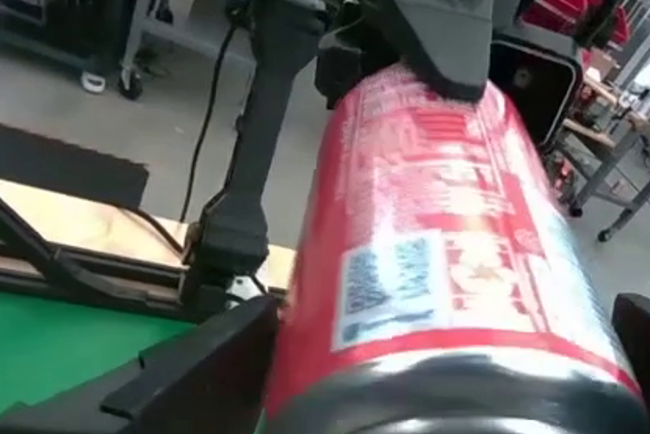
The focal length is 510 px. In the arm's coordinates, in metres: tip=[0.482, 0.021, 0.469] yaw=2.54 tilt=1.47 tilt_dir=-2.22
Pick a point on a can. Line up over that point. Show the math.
Can: at (456, 400)
Spot straight below the gripper: (442, 313)
Gap right in the image ≈ -0.006 m, ignoring height (the point only appears right of the landing spot because of the viewpoint)
Gap up in the image ≈ -0.037 m
Image right, in the arm's axes = (cos(yaw), sin(yaw)) = (cos(2.54), sin(2.54)) = (-0.824, 0.566)
Image up, in the arm's axes = (-sin(yaw), cos(yaw)) = (-0.566, -0.824)
Move = gap right × image right + gap up × image up = -0.006 × (-0.824, 0.566) + (-0.037) × (-0.566, -0.824) = (0.026, 0.027) m
New position = tip + move = (0.482, 0.021) + (0.026, 0.027) = (0.508, 0.048) m
Length of the move = √(0.026² + 0.027²) = 0.037 m
Already lined up (within 0.02 m)? 0.037 ≥ 0.02, so no
